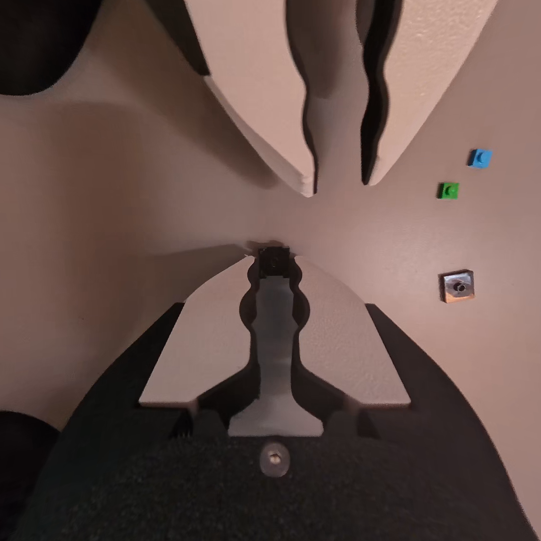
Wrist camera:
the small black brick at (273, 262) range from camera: 14 centimeters
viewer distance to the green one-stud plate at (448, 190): 13 centimeters
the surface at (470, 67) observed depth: 13 centimeters
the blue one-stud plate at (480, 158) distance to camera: 13 centimeters
